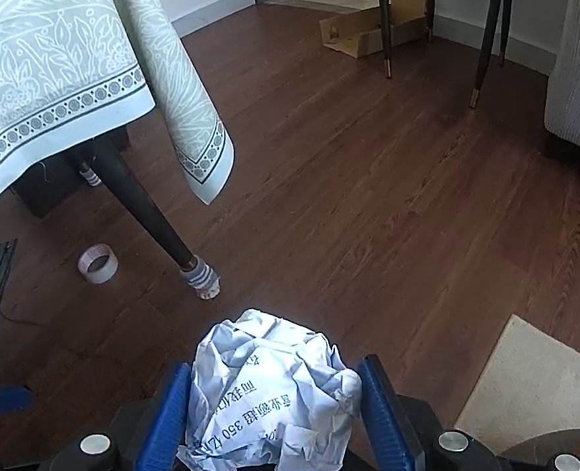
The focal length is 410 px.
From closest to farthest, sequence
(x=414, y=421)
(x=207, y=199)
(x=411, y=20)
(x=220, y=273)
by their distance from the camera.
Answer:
(x=414, y=421) → (x=207, y=199) → (x=220, y=273) → (x=411, y=20)

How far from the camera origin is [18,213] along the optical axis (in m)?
1.011

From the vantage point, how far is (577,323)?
0.618 m

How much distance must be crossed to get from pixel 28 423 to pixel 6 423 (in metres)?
0.063

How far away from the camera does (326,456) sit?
0.099m

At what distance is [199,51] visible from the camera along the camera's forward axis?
1.558 m

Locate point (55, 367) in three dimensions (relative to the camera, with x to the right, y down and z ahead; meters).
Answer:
(-0.466, 0.258, 0.677)

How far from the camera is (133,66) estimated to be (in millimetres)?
338

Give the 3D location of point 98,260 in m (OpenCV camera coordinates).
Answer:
(-0.422, 0.051, 0.823)

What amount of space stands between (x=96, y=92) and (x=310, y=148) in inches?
28.54

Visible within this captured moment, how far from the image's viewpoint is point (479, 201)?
2.753 ft

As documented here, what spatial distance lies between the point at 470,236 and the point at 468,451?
78.7 centimetres

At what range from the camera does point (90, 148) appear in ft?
1.548

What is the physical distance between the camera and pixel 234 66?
1398 millimetres

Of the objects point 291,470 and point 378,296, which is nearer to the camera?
point 291,470

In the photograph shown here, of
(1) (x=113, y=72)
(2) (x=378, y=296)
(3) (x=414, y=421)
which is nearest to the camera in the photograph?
(3) (x=414, y=421)

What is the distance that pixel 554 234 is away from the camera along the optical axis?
0.755 metres

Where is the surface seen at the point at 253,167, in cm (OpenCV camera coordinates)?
(-8.8, -16.8, 98.9)

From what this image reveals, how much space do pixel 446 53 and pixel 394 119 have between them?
0.532 meters

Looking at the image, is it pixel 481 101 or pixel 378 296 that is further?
pixel 481 101

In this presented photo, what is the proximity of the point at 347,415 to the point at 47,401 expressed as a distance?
761 millimetres

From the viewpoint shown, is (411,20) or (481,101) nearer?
(481,101)

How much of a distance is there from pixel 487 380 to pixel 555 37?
123.4 centimetres
